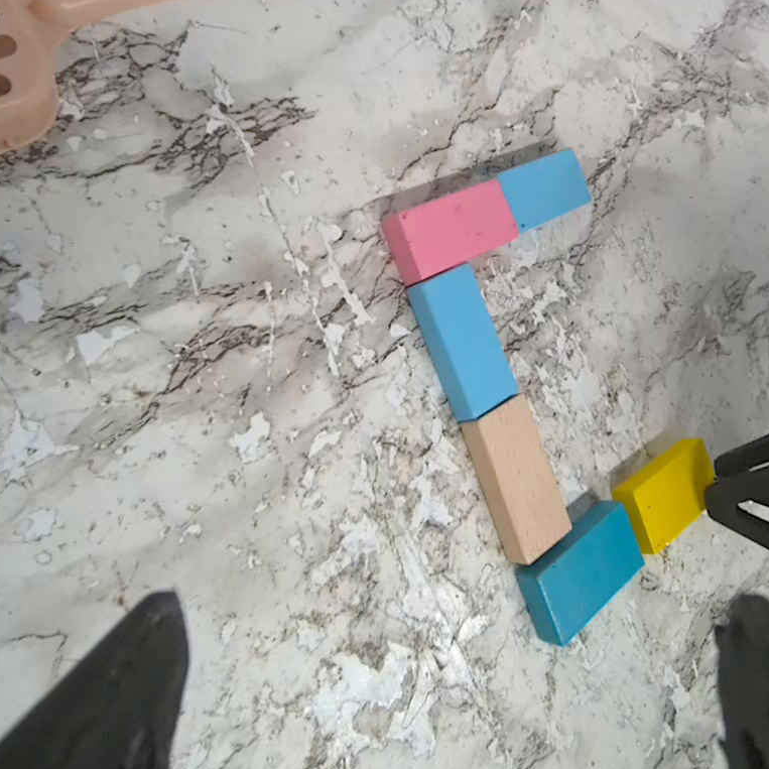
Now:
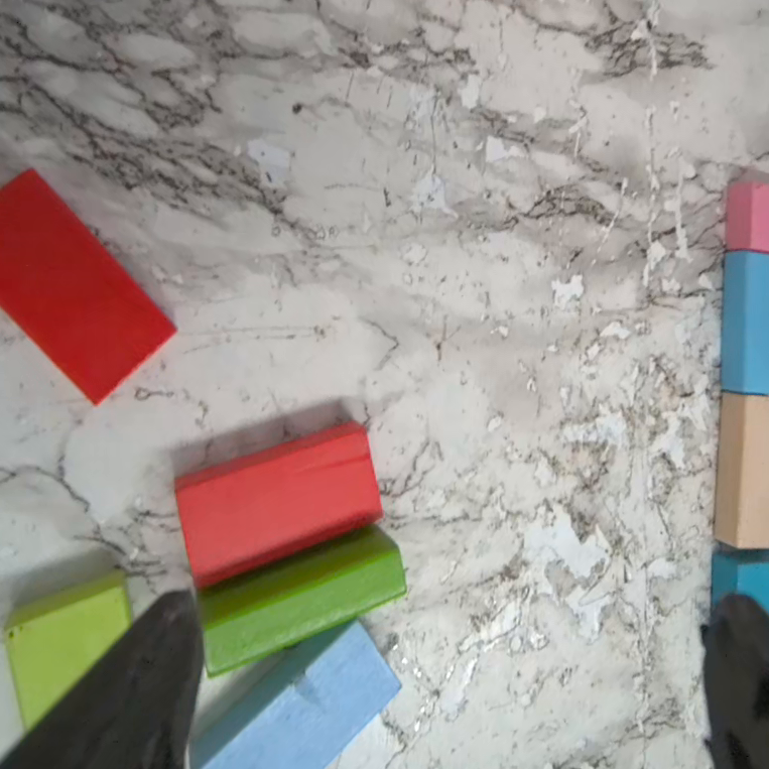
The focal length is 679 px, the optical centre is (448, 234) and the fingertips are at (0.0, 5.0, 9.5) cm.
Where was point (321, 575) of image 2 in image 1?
out of view
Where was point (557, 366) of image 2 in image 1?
[275, 520]
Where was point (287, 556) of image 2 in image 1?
out of view
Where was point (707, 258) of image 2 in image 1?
[390, 307]
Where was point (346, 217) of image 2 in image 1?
out of view
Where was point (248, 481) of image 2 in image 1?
out of view
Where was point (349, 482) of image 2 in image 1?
out of view
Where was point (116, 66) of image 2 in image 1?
out of view
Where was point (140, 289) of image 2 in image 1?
out of view
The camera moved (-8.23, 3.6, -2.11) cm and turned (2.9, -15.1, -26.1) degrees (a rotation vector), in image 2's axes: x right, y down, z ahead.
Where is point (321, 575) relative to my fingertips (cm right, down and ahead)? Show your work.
In image 1: out of view, so can't triangulate
Depth by eye ≈ 20.7 cm
Right of the camera ≈ -3.9 cm
Down from the camera ≈ 9.7 cm
From the fingertips = (right, down, depth) − fingertips = (-3.9, 9.7, 20.7) − (0.0, 5.0, 9.5) = (-3.9, 4.7, 11.2) cm
Is that point where the fingertips would close? no
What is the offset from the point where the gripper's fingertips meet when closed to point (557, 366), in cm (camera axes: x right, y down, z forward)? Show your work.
In image 1: (275, 520)
Lens distortion: small
Corrected for the turn = (275, 520) rotated by (-2.9, 15.1, 26.1) degrees = (339, 480)
Shift in x = 339 − 557 = -218 px
Pixels from centre = 339 − 448 = -109 px
Depth = (focal length × move right − pixels from centre × move ahead) / shift = (679 × (-8.23) − (-109) × (-2.11)) / (-218) = (-5588.17 − 229.99) / (-218) = -5818.16 / (-218) = 26.7 cm
Right of the camera ≈ 4.3 cm
Down from the camera ≈ 4.8 cm
From the fingertips = (right, down, depth) − fingertips = (4.3, 4.8, 26.7) − (0.0, 5.0, 9.5) = (4.3, -0.2, 17.2) cm
Is that point where the fingertips would close? no
